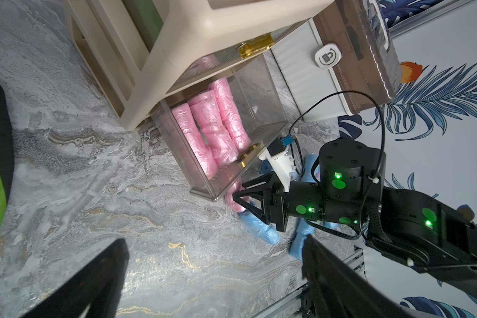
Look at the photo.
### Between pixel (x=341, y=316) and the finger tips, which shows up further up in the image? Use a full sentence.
In the image, the finger tips appear further up.

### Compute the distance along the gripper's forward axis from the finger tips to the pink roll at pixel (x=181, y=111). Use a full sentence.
Ignoring sideways offset, the pink roll at pixel (x=181, y=111) is ahead of the fingertips along the approach axis by 17.4 centimeters.

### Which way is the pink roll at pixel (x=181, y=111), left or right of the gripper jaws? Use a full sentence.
The pink roll at pixel (x=181, y=111) is positioned to the gripper's left.

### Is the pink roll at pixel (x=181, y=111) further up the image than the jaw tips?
Yes.

